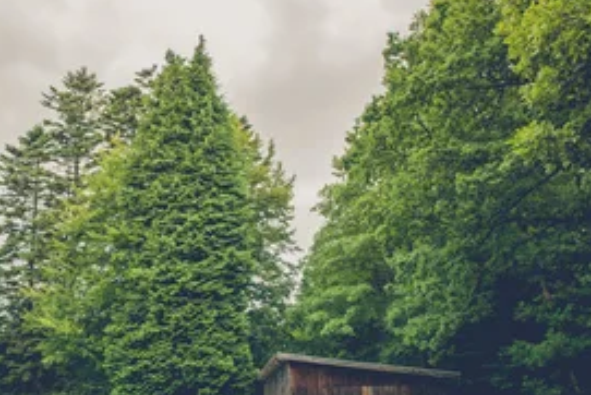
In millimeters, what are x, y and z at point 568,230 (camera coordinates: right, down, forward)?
(7730, 1033, 18936)

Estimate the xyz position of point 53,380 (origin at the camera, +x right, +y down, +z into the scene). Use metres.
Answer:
(-15.11, 11.53, 31.50)

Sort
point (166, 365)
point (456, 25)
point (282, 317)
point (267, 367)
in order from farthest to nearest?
point (282, 317) → point (166, 365) → point (267, 367) → point (456, 25)

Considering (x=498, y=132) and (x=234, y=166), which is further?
(x=234, y=166)

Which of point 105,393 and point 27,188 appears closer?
point 105,393

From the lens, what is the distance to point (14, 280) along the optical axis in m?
32.5

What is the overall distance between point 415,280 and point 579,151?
371 inches

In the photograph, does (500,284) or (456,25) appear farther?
(500,284)

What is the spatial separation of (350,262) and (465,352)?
686 centimetres

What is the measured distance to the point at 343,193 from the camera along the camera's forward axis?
27.0 m

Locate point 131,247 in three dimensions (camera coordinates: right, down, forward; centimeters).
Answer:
(-897, 273, 2866)

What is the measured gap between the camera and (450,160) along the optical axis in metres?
16.0

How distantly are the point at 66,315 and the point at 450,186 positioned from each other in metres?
21.9

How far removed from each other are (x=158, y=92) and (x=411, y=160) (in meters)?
19.2

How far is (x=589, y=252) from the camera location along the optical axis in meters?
21.6

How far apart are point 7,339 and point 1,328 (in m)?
0.88

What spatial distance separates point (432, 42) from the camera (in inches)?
644

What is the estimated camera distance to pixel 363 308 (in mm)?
29864

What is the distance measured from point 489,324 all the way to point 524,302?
411 centimetres

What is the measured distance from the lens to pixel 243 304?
28.9 meters

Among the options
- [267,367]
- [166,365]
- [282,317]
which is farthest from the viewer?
[282,317]

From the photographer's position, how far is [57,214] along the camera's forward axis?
3320 centimetres

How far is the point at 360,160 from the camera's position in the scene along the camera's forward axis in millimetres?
18061
